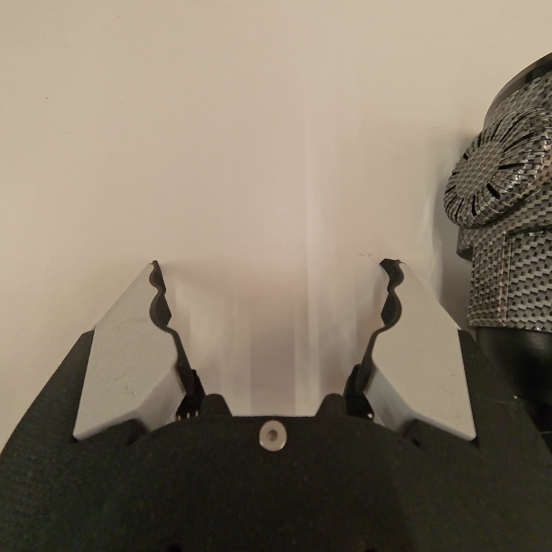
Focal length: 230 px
Pixel (195, 534) lies at roughly 1.5 inches from the camera.
Comparing pixel (370, 412) and pixel (234, 2), the more distant object is pixel (234, 2).
Pixel (60, 501) and pixel (227, 209) differ in depth, and the closer of them is pixel (60, 501).
The camera is separated from pixel (421, 80) by 6.4 inches.
